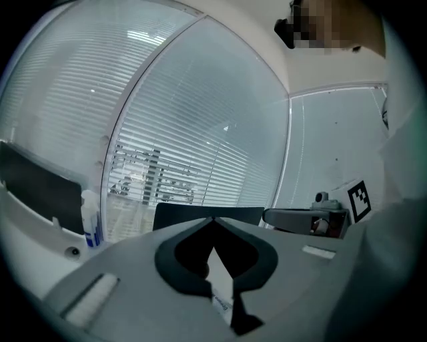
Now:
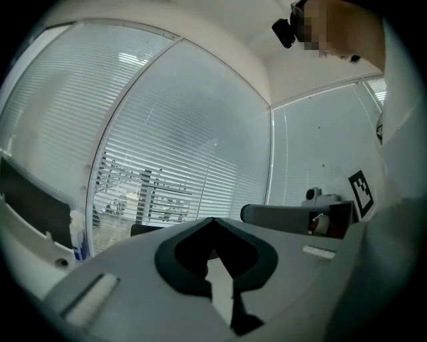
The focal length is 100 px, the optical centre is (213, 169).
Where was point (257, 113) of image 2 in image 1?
[278, 100]
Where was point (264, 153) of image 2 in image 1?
[281, 141]
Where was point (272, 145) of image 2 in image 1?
[289, 133]
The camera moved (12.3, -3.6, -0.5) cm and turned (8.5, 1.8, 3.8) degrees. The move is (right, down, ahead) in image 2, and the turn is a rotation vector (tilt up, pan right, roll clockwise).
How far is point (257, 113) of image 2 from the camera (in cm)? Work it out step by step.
Match in image 1: (278, 100)
Lens distortion: too large to triangulate
Depth ≈ 87.7 cm
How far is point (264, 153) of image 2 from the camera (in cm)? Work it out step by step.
Match in image 1: (281, 141)
Lens distortion: too large to triangulate
Depth ≈ 89.6 cm
